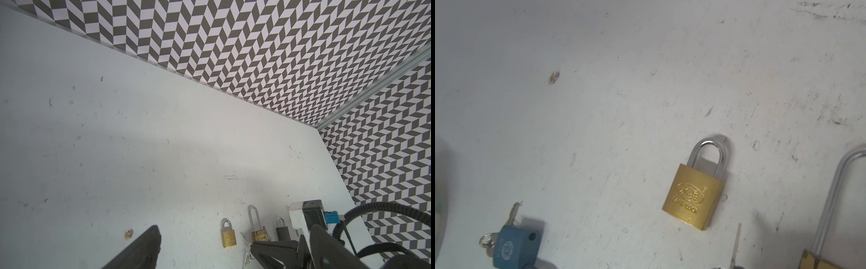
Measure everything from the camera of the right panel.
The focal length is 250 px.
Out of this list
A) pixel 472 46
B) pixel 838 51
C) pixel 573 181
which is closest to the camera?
pixel 838 51

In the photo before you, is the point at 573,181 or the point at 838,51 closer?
the point at 838,51

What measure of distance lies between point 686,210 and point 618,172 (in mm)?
59

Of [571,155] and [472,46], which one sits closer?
[571,155]

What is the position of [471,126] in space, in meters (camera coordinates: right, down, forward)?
(-0.156, -0.005, 0.285)

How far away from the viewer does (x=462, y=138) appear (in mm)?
287

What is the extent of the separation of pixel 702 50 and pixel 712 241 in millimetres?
110

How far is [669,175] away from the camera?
0.479 feet

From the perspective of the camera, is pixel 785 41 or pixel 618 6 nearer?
pixel 785 41

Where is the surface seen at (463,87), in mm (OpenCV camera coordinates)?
(-181, -44, 321)

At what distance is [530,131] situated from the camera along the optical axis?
0.234 m

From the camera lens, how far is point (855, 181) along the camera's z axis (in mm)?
89

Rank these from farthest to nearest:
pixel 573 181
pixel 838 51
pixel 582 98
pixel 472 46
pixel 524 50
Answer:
pixel 472 46, pixel 524 50, pixel 582 98, pixel 573 181, pixel 838 51

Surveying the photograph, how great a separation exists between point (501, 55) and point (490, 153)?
101 millimetres

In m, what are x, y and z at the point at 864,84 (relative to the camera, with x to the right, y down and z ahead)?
(0.101, -0.023, 0.099)

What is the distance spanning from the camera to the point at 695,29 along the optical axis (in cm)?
17.1

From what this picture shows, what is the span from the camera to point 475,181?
25.2cm

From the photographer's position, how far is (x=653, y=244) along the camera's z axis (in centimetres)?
13.8

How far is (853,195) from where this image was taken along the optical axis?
3.47 inches

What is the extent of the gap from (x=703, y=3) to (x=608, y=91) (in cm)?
9.0

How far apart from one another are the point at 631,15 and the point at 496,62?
0.161 m

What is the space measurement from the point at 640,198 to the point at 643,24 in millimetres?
125

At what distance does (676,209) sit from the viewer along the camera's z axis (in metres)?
0.127
